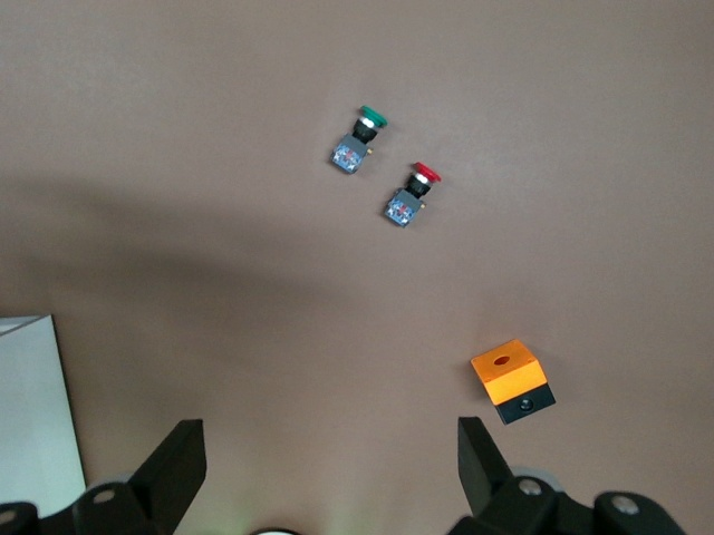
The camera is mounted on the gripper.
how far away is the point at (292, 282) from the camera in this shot 0.587 meters
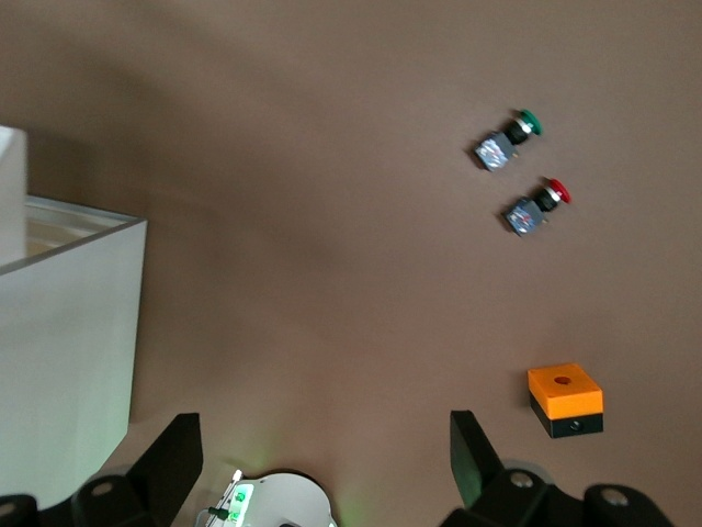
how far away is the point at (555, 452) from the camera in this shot 0.670 meters
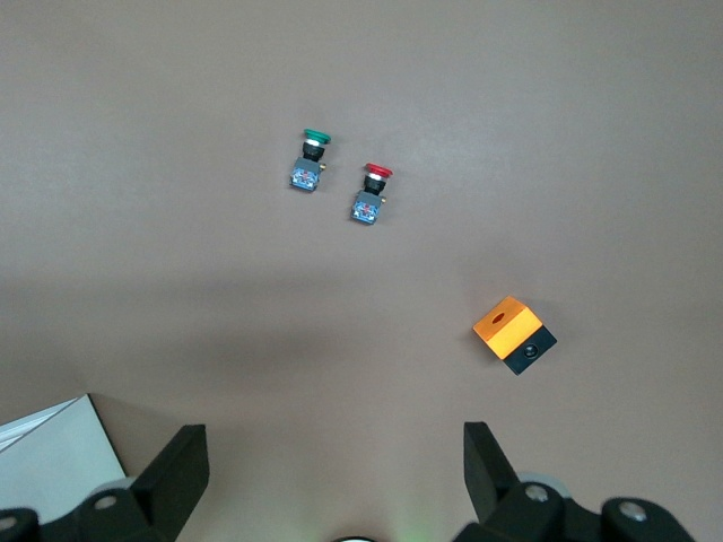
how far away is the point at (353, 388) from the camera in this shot 0.664 meters
